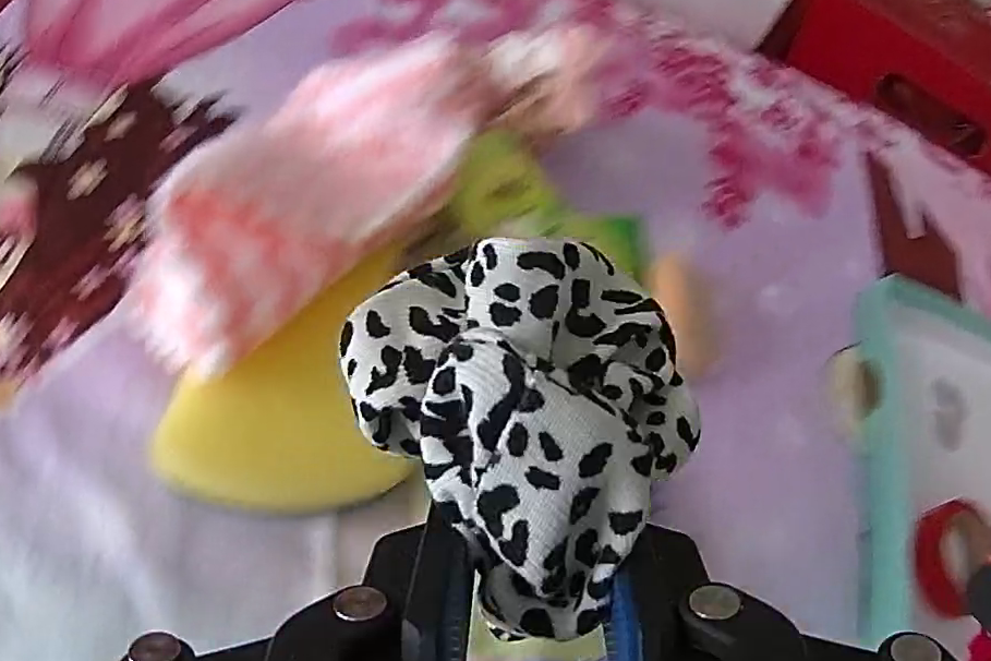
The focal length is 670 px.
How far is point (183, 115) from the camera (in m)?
0.268
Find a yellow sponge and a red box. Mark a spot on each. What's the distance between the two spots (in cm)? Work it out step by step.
Yellow sponge: pixel (265, 434), depth ~ 18.7 cm
Red box: pixel (883, 31), depth ~ 47.8 cm
Offset in the image plane ~ 47.0 cm
Depth offset = 47.8 - 18.7 = 29.1 cm
Total distance = sqrt(offset in the image plane**2 + depth offset**2) = sqrt(47.0**2 + 29.1**2) = 55.3 cm
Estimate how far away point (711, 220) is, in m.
0.334
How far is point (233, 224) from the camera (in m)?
0.176
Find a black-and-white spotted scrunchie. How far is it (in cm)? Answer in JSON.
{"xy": [514, 365], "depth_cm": 9.7}
